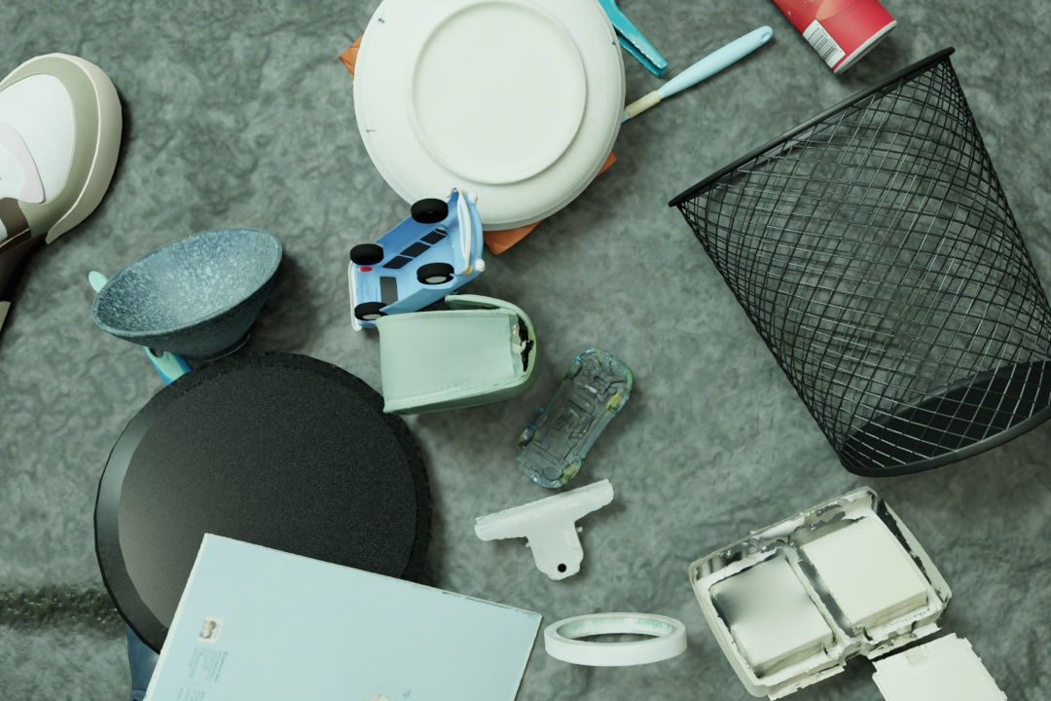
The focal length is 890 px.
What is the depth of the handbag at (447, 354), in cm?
60.1
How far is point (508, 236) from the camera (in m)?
0.60
